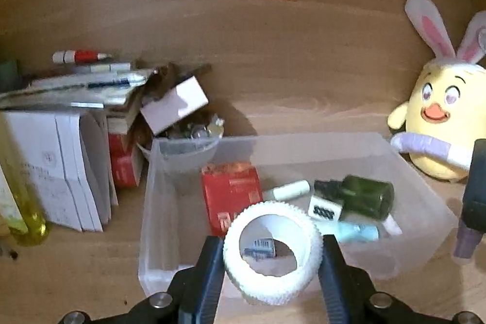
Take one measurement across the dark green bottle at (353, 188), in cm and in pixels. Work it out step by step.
Real span ~ 3.9 cm
Opposite edges: (349, 211), (356, 176)
Span in the image = sqrt((356 - 349)**2 + (211 - 176)**2) = 36 px
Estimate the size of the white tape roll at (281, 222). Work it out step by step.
Real span ~ 3.8 cm
Opposite edges: (237, 216), (306, 286)
Span in the image = sqrt((306 - 237)**2 + (286 - 216)**2) = 98 px
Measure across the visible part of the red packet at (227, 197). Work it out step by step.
Real span ~ 5.6 cm
Opposite edges: (204, 202), (261, 192)
Span in the image = sqrt((261 - 204)**2 + (202 - 192)**2) = 58 px
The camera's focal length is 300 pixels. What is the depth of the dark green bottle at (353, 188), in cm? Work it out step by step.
Distance from the camera = focal length * real span / span in the image = 300 * 3.9 / 36 = 32.5 cm
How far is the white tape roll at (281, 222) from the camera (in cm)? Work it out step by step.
Distance from the camera = focal length * real span / span in the image = 300 * 3.8 / 98 = 11.6 cm
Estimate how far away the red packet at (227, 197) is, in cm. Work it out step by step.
Distance from the camera = focal length * real span / span in the image = 300 * 5.6 / 58 = 29.0 cm
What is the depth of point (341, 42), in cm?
38.8
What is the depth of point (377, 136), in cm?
34.5
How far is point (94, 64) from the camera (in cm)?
30.0
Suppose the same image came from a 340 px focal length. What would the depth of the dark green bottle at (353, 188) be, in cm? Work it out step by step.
Distance from the camera = focal length * real span / span in the image = 340 * 3.9 / 36 = 36.8 cm
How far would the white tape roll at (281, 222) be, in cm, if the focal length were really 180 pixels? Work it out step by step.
Distance from the camera = focal length * real span / span in the image = 180 * 3.8 / 98 = 7.0 cm
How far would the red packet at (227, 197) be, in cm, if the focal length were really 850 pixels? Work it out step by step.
Distance from the camera = focal length * real span / span in the image = 850 * 5.6 / 58 = 82.1 cm
